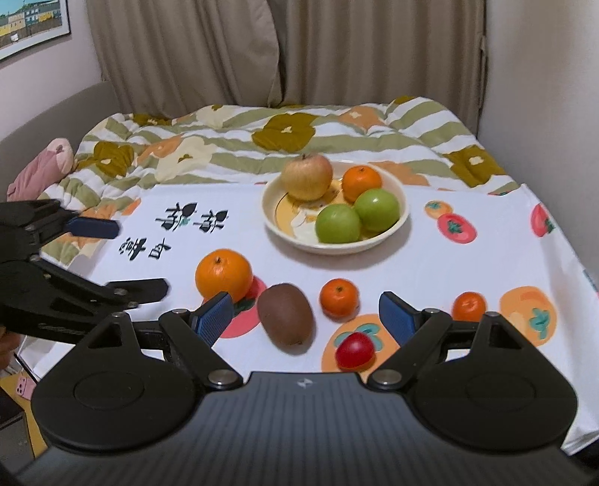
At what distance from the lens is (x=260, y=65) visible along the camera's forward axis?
3.621 ft

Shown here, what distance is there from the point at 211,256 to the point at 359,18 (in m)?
1.318

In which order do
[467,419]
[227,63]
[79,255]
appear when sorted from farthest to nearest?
[227,63]
[79,255]
[467,419]

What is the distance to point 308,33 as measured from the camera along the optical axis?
1099 mm

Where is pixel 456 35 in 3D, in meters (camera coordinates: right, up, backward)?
(0.756, 0.963, -0.969)

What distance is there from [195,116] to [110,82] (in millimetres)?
703

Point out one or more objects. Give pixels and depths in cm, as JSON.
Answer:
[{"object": "white printed cloth", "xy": [431, 261], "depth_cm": 31.0}]

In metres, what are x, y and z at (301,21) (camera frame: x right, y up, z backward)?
(-0.005, 0.974, -1.040)

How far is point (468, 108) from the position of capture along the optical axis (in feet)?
3.846

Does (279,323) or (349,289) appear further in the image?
(349,289)

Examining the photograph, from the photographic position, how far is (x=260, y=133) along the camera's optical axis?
1.039m

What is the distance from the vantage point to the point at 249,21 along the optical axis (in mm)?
963

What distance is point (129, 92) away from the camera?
1.334 meters

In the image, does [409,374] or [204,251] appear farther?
[204,251]

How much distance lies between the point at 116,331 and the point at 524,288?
0.384 meters

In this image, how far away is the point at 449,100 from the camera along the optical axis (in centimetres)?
122.0

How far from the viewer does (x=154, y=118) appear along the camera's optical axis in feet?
4.634

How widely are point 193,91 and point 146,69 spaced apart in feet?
1.164
